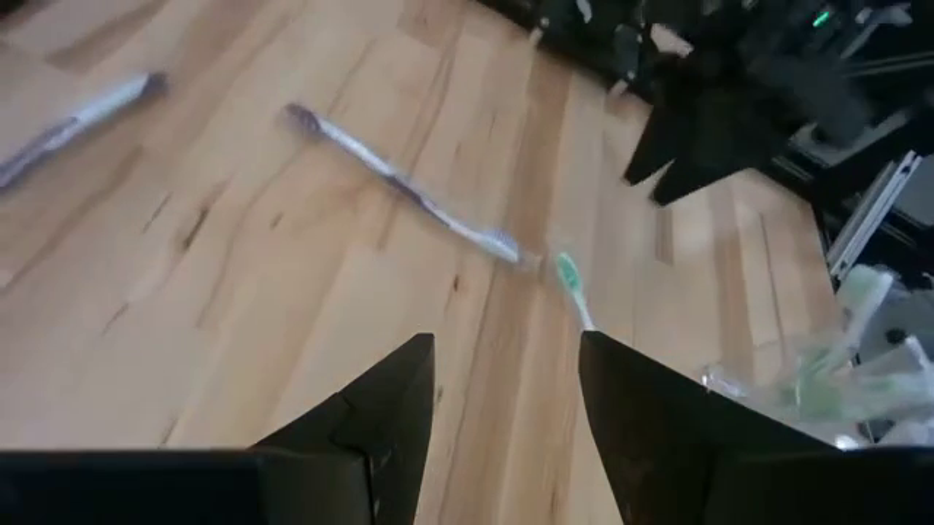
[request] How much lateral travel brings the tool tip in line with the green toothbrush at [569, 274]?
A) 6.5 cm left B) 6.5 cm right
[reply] B
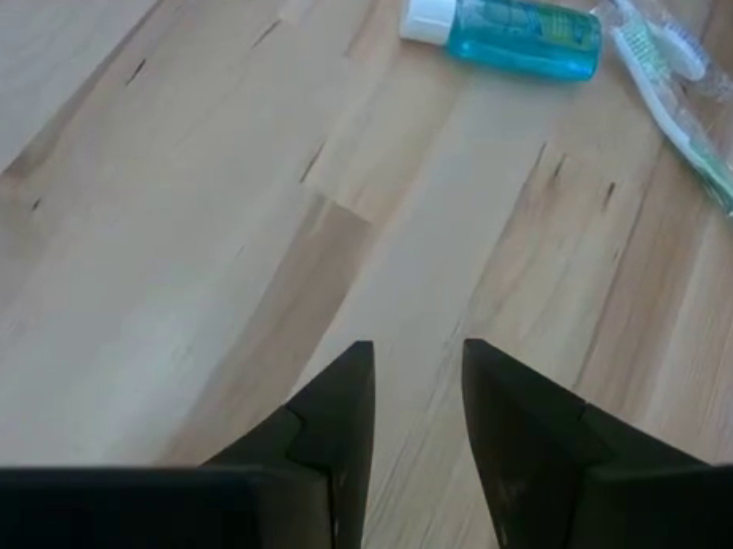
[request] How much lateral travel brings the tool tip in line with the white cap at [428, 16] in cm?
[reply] 1.1 cm right
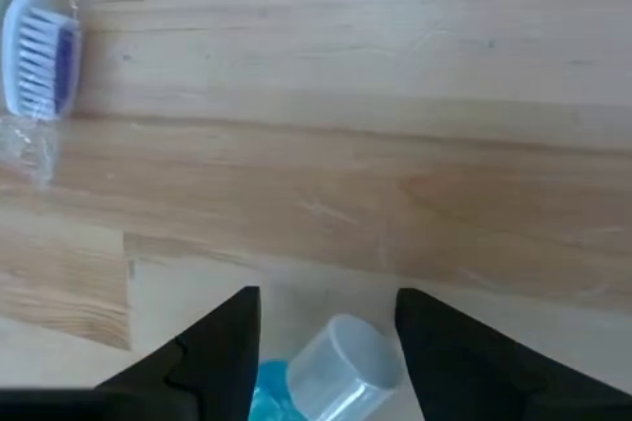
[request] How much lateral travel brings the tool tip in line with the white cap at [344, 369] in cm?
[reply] 0.2 cm right
